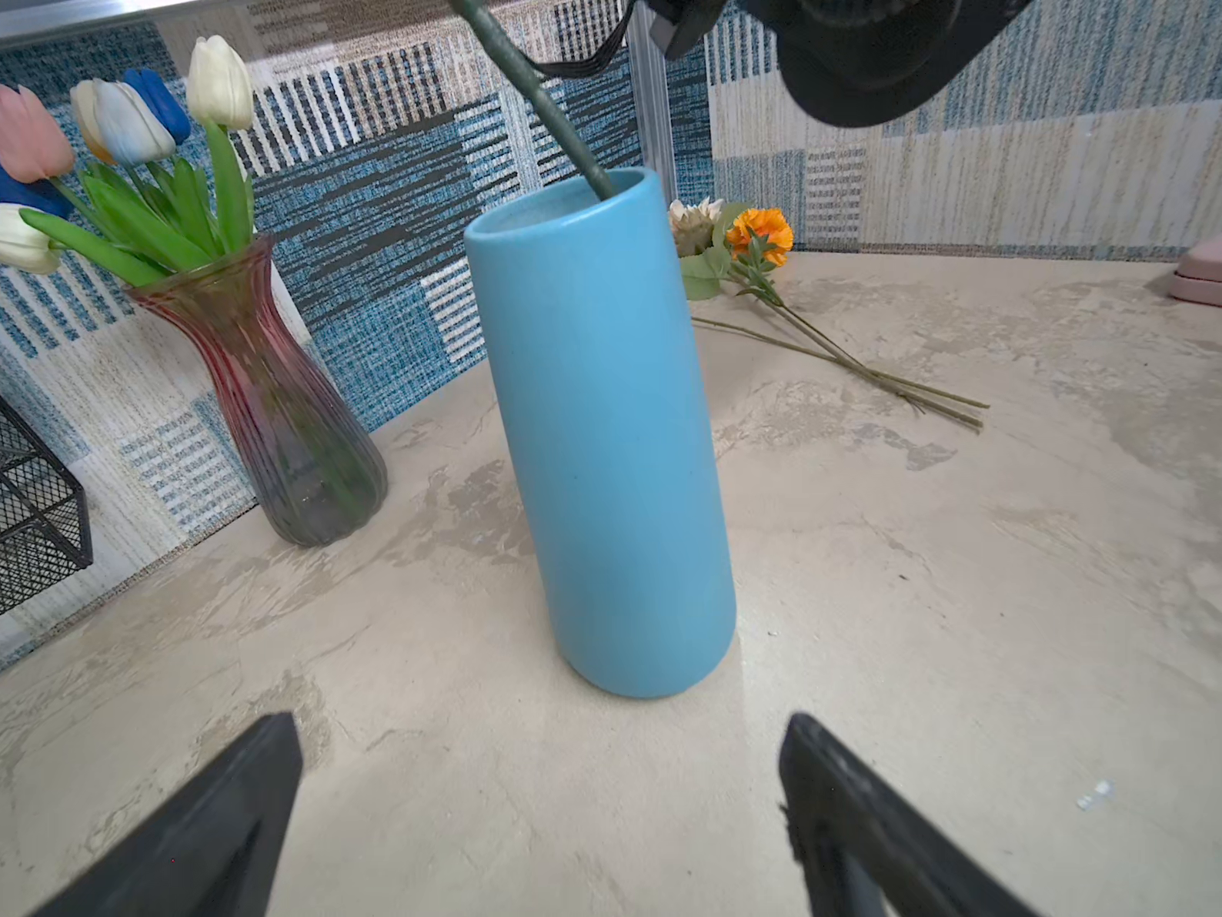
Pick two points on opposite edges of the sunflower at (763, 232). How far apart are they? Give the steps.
True size ≈ 7.4 cm
Endpoints: (734, 224), (793, 241)
Apparent size = √((793 - 734)² + (241 - 224)²) = 61 px
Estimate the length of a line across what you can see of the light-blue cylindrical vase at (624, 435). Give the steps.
True size ≈ 7.8 cm
Endpoints: (512, 459), (708, 418)
Apparent size = √((708 - 512)² + (459 - 418)²) = 200 px
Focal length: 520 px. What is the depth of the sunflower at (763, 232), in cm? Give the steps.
Depth = focal length · true size / apparent size = 520 · 7.4 / 61 = 63.1 cm
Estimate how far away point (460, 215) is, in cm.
62.8
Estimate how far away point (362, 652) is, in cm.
33.5
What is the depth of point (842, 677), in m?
0.243
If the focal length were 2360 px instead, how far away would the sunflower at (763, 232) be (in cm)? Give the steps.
Depth = focal length · true size / apparent size = 2360 · 7.4 / 61 = 286.3 cm
